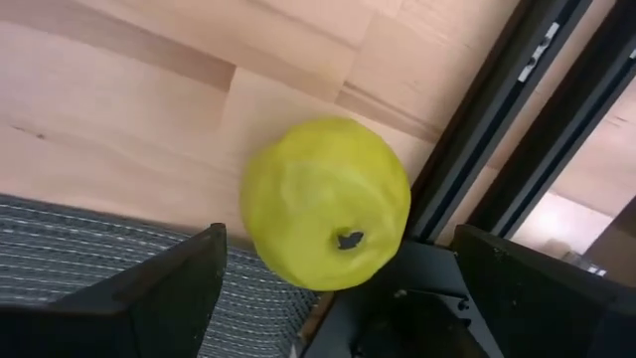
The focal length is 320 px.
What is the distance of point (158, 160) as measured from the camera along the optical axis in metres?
0.155

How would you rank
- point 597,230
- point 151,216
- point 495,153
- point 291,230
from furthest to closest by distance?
point 597,230
point 495,153
point 151,216
point 291,230

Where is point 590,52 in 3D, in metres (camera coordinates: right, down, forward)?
(0.150, -0.070, 0.174)

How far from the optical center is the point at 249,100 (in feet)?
0.501

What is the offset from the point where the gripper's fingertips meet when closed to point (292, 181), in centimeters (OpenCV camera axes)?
(-1.9, -1.8, 0.7)

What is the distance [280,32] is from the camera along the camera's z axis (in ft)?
0.470

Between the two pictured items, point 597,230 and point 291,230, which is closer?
point 291,230

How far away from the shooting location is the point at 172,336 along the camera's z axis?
0.235ft

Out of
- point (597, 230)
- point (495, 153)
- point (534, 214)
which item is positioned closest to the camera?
point (495, 153)

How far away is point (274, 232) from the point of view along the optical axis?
0.395 ft

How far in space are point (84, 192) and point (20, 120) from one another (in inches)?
1.52

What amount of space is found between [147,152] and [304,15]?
0.316 feet

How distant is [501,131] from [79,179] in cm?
21.4

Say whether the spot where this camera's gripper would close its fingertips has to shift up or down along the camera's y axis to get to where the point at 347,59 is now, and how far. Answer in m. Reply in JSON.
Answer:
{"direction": "up", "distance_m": 0.077}

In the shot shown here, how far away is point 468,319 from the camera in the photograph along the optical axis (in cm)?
20.4

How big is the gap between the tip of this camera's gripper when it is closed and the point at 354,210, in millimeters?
14

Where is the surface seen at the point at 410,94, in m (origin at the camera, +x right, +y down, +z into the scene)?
(0.051, -0.046, 0.171)

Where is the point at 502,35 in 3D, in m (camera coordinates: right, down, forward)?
(0.098, -0.076, 0.166)

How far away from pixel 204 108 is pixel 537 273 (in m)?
0.139

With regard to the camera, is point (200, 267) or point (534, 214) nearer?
point (200, 267)

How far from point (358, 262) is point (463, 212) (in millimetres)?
112

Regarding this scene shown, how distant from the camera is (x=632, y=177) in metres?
0.235

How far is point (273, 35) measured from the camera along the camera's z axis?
14.3cm

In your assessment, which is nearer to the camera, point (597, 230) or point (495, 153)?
point (495, 153)

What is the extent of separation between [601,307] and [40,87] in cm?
19.0

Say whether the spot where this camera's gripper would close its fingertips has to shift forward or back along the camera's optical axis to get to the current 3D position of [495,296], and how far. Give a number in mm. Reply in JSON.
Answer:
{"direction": "back", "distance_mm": 23}

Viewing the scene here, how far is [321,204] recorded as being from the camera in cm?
11.8
